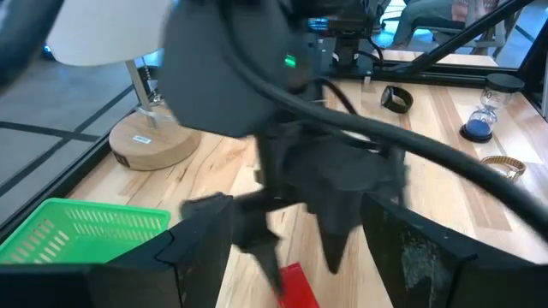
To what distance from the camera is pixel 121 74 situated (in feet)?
9.06

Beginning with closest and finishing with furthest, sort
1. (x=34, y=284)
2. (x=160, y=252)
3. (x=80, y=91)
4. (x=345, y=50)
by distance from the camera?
(x=34, y=284)
(x=160, y=252)
(x=345, y=50)
(x=80, y=91)

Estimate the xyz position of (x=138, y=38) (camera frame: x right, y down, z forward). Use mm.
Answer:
(-156, -135, 312)

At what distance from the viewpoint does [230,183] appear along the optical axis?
0.40 m

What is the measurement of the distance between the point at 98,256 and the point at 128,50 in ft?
0.78

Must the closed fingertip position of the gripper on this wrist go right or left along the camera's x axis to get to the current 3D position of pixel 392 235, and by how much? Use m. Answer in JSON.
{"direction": "right", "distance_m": 0.025}

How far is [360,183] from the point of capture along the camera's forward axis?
0.15 m

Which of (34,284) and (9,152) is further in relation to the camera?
(9,152)

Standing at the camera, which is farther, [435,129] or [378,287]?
[435,129]

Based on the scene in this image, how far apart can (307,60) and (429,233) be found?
0.451 ft

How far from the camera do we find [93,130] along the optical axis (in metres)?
2.04

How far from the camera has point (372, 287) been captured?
283mm

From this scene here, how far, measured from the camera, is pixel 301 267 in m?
0.30

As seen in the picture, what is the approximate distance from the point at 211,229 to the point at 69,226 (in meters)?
0.34

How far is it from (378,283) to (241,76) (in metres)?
0.27

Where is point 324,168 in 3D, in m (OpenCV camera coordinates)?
(0.028, 0.007, 0.160)

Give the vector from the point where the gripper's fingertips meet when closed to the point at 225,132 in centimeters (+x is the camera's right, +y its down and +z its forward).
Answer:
(-3.2, -3.0, 1.2)

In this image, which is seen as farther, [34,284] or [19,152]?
[19,152]

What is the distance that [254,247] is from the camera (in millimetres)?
193

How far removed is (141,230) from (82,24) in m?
0.23

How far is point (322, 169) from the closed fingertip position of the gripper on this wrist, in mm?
53

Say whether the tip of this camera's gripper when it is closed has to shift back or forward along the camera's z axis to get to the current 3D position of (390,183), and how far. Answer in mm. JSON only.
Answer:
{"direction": "forward", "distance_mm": 51}

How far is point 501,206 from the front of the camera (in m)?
0.35

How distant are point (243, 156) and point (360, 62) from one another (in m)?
0.38

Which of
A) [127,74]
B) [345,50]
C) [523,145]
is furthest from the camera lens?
[127,74]

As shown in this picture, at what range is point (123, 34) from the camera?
0.30 m

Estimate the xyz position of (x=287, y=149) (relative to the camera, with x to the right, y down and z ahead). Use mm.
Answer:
(8, -5, 189)
